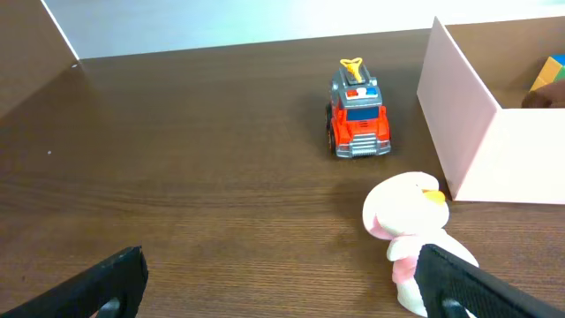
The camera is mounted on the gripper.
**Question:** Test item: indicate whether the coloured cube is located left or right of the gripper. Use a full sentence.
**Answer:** In this image, the coloured cube sits on the gripper's right.

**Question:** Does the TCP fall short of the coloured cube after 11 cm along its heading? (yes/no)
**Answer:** yes

